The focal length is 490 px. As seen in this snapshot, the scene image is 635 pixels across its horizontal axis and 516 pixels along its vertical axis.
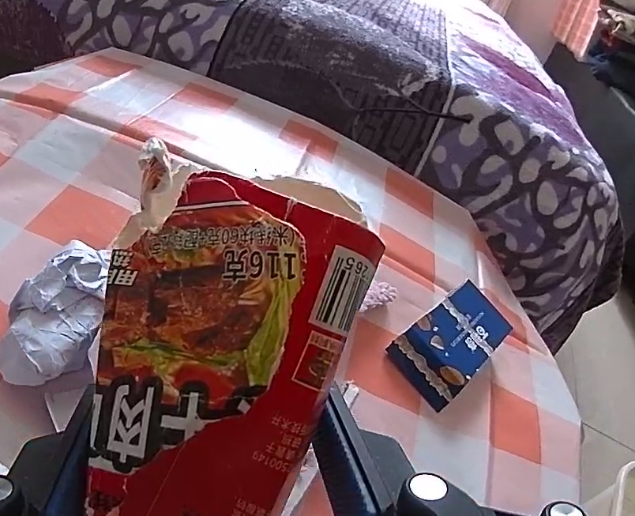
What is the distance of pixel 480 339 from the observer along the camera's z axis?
336mm

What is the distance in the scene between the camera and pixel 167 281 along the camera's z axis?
85 mm

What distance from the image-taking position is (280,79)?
0.514 metres

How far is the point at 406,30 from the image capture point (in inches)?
24.46

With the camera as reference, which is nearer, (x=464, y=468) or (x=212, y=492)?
(x=212, y=492)

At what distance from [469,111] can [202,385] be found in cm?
51.4

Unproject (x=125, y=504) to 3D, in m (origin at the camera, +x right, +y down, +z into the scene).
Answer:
(-0.035, 0.048, 0.079)

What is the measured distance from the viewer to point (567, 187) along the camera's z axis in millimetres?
521

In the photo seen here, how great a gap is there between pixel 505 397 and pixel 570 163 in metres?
0.331

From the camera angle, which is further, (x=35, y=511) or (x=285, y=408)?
(x=285, y=408)

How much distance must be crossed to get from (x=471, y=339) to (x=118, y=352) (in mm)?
293

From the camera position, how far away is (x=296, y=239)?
89 millimetres

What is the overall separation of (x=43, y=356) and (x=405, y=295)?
255 millimetres

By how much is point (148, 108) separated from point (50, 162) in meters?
0.115

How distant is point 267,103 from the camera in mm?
502

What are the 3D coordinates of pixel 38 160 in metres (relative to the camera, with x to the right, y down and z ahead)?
(-0.205, -0.076, 0.316)

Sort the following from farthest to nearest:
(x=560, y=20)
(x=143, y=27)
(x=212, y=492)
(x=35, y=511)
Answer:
(x=560, y=20), (x=143, y=27), (x=212, y=492), (x=35, y=511)

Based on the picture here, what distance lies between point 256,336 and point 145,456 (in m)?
0.031

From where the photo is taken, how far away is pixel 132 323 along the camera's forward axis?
0.273ft

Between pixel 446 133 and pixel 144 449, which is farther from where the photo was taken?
pixel 446 133

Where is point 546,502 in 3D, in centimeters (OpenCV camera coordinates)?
(16.9, 16.3, 28.2)

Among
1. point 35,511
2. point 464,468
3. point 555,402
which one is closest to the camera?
point 35,511

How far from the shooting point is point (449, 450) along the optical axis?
0.928 ft
